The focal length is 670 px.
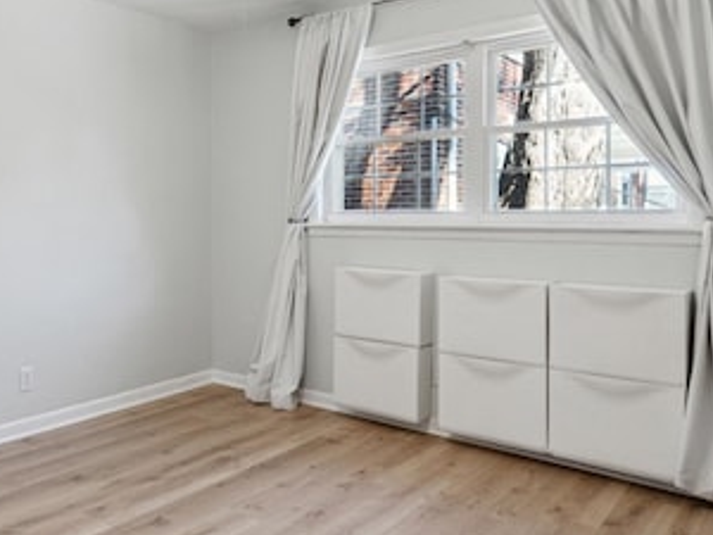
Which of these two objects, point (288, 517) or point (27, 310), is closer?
point (288, 517)

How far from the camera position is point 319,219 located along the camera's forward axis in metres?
4.32

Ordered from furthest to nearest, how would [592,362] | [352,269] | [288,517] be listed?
1. [352,269]
2. [592,362]
3. [288,517]

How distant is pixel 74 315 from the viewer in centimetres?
376

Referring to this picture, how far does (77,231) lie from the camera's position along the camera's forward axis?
148 inches

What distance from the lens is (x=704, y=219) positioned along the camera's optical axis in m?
3.16

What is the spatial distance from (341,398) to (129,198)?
1.82 meters

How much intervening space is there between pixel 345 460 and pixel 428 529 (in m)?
0.76

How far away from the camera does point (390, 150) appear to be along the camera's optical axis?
13.6 ft

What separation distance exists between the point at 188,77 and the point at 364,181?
1.47m

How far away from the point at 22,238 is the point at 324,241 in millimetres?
1840

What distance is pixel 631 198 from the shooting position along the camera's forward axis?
3.47 metres

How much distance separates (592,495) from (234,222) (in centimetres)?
271

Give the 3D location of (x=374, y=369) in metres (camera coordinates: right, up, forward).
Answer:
(0.07, -0.58, 3.94)

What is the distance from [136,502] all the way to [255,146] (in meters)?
2.56

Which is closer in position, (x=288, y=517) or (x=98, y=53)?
(x=288, y=517)

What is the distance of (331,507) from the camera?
2.86 m

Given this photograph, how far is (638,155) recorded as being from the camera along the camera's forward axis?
3.42 m

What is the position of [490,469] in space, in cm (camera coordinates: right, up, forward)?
(60, -96, 344)

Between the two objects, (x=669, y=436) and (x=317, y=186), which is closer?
(x=669, y=436)

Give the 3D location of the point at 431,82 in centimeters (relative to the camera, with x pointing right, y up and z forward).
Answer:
(40, 108, 397)

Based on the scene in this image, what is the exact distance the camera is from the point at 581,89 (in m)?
3.55

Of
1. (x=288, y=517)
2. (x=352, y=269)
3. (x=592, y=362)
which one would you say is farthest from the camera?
(x=352, y=269)
